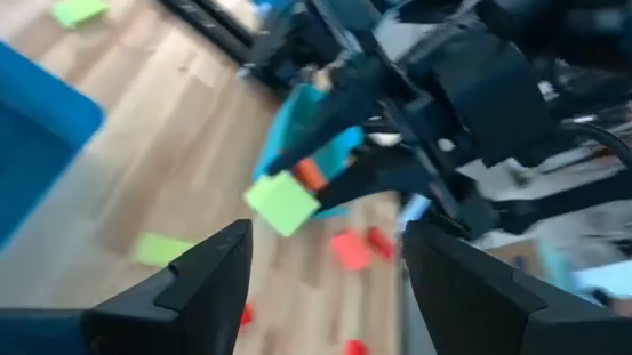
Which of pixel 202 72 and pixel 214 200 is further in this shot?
pixel 202 72

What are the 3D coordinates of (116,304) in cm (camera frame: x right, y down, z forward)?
(-3.2, 2.1, 5.8)

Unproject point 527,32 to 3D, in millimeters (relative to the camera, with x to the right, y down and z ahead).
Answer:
(123, -85, 218)

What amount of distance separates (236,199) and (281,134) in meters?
0.109

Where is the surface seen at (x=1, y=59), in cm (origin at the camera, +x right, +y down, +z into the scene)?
(-28.1, -10.5, 31.6)

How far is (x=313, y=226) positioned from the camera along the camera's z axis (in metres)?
0.586

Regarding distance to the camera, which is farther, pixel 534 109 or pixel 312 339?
pixel 312 339

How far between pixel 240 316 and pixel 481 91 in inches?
6.92

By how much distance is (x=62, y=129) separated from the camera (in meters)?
0.366

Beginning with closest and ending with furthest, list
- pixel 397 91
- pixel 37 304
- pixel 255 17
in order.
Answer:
pixel 397 91, pixel 37 304, pixel 255 17

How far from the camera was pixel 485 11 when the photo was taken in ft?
0.723

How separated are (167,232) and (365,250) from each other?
318 millimetres

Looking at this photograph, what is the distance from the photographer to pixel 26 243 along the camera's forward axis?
12.48 inches

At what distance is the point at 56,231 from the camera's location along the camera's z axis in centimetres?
33.7

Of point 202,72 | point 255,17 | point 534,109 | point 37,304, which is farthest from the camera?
point 255,17

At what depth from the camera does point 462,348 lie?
7.9cm

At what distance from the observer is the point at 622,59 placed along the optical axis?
204 millimetres

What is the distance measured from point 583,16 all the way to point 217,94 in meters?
0.460

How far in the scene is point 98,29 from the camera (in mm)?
457

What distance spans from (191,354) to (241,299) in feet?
0.101

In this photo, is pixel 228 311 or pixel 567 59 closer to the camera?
pixel 228 311

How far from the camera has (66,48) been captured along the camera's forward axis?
417 millimetres

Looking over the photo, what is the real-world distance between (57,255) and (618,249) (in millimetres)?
3735
